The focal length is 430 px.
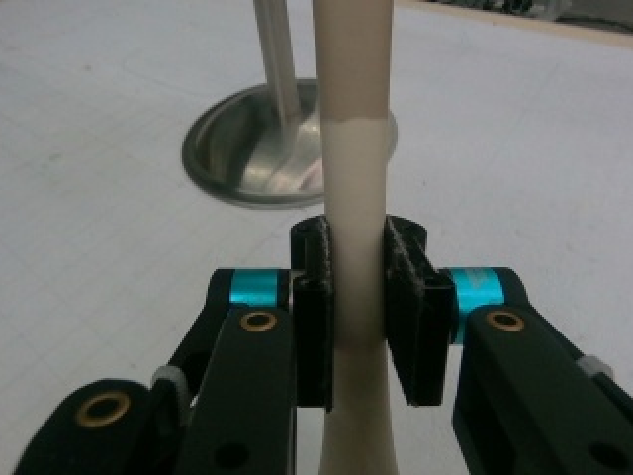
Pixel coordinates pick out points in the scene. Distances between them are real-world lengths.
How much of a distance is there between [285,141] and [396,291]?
0.694 feet

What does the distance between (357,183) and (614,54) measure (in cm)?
35.9

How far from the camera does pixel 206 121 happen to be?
311mm

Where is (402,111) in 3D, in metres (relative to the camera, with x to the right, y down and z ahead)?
(0.061, -0.090, 0.308)

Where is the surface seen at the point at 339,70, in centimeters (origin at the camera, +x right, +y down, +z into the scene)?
(0.4, -3.1, 8.0)

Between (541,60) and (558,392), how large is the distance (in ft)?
1.184

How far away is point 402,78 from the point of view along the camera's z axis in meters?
0.338

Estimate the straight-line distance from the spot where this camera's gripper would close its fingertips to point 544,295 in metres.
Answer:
0.129

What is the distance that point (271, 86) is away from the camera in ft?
0.880

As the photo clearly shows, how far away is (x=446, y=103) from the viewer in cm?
30.9

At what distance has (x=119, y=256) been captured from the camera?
9.21 inches

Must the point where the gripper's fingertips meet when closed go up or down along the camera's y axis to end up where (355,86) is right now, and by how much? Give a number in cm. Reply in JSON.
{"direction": "up", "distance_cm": 3.5}

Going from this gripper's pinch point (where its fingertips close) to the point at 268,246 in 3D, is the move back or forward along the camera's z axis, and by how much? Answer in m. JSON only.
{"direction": "forward", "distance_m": 0.118}

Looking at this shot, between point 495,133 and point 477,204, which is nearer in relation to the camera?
point 477,204

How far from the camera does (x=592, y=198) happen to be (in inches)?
9.24

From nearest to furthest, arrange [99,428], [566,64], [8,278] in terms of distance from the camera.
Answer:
[99,428] → [8,278] → [566,64]

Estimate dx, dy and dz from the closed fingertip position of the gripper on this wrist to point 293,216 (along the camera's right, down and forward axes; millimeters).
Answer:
(-20, -18, 133)

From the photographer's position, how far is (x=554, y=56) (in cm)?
34.1

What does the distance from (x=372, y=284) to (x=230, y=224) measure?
0.161 metres

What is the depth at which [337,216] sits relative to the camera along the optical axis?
93 mm

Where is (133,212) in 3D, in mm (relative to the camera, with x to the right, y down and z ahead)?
(-110, -15, 257)

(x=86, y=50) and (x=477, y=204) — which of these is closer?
(x=477, y=204)

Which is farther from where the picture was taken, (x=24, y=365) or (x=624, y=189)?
(x=624, y=189)

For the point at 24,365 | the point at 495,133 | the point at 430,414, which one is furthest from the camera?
the point at 495,133

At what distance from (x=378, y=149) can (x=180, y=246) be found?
17.4cm

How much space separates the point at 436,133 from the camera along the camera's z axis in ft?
0.941

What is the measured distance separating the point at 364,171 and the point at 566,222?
0.183 meters
